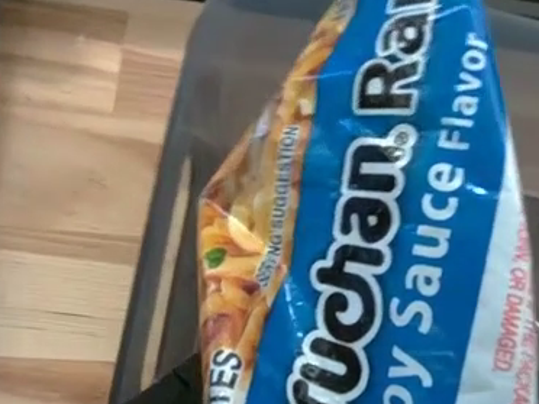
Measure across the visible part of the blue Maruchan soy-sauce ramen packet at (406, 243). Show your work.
True span ≈ 4.6 cm
Edges: (199, 243), (528, 243)
Apparent span = 528 − 199 = 329 px
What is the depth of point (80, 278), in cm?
16.2
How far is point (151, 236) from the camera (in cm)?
16.6
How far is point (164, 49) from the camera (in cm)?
18.0
